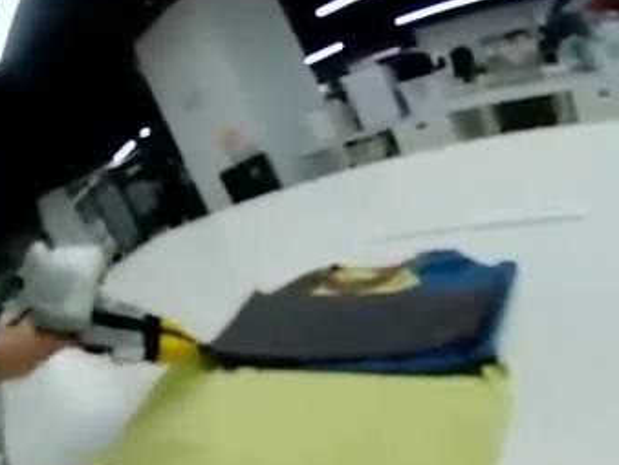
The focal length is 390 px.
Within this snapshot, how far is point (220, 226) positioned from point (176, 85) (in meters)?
2.291

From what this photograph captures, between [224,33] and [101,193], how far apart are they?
11.640ft

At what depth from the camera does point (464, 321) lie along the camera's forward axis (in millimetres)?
281

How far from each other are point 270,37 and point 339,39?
2.357m

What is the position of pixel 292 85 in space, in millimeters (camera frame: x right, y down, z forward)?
(-152, -1300, 3195)

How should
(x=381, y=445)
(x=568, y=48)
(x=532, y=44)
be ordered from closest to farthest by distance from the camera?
1. (x=381, y=445)
2. (x=568, y=48)
3. (x=532, y=44)

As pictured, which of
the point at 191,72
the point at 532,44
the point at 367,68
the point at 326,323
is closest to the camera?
the point at 326,323

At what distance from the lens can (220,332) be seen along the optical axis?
474 millimetres

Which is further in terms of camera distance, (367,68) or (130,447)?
(367,68)

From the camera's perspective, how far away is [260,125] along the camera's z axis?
286.5cm

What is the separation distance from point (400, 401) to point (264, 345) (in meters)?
0.183

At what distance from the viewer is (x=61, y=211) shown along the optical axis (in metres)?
4.781

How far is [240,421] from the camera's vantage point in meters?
0.292

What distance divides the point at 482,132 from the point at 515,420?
2.941 m

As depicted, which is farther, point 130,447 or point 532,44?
point 532,44

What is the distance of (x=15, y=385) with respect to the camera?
2.325 ft

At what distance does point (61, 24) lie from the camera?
2.648 metres

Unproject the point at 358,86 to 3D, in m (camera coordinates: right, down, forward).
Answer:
(0.317, -0.992, 2.455)

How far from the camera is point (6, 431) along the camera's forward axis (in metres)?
0.476

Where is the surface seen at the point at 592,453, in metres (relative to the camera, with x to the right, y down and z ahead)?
(0.154, 0.110, 0.139)

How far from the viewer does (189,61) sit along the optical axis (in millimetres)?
2873

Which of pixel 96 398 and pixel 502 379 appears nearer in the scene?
pixel 502 379

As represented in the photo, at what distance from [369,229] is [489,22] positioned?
20.811 ft
